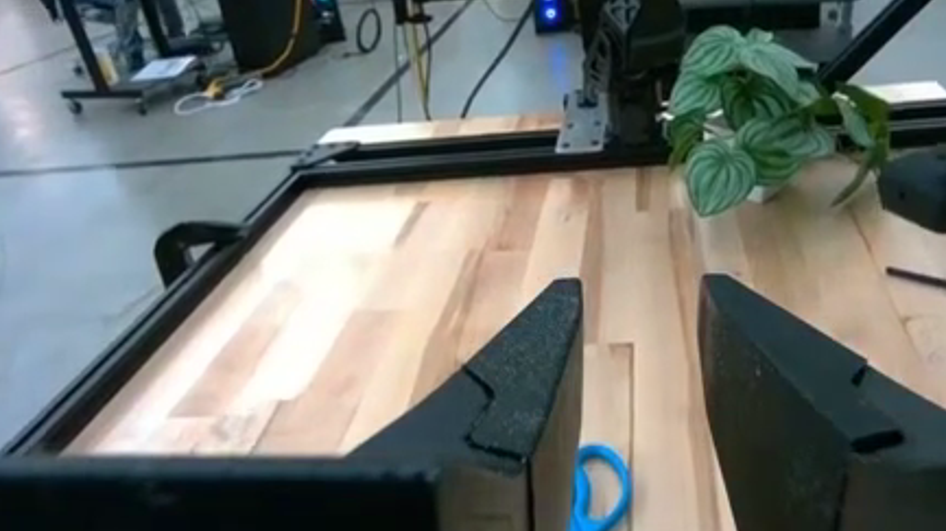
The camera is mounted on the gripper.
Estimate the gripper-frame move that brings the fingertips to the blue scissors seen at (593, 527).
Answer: left 3 mm, down 221 mm, forward 169 mm
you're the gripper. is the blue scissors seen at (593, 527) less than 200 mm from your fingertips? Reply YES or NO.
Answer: NO
